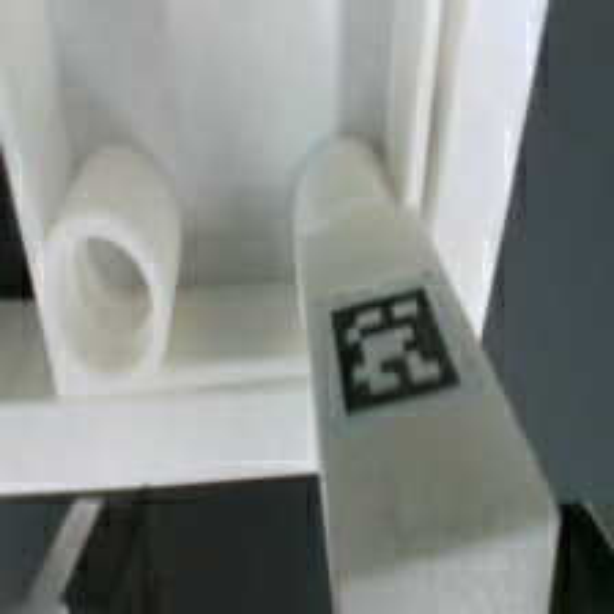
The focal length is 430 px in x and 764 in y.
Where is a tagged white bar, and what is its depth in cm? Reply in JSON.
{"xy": [398, 357], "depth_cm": 8.1}
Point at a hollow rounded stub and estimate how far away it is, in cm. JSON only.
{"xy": [111, 275], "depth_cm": 13.5}
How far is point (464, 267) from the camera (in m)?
0.12
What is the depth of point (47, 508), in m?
0.17
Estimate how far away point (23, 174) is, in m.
0.10
